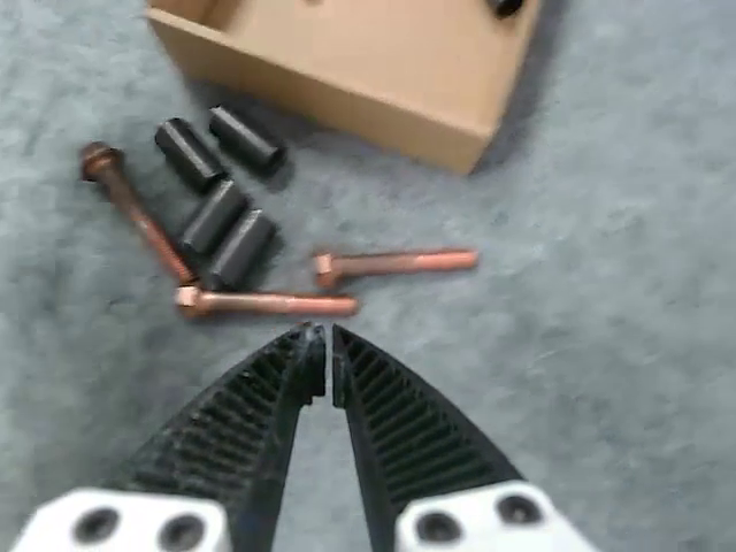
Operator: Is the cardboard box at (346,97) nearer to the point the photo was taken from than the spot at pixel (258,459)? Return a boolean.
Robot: False
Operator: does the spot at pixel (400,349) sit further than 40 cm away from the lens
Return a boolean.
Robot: False
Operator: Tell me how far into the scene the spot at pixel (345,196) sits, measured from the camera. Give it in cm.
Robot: Depth: 24.2 cm.
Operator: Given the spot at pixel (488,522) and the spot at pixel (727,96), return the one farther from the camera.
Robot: That's the spot at pixel (727,96).
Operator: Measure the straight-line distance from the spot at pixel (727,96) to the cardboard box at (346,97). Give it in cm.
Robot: My estimate is 18.8 cm.
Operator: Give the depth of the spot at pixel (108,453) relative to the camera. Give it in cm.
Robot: About 21.9 cm.
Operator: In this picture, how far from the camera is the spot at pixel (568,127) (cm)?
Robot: 24.9 cm.
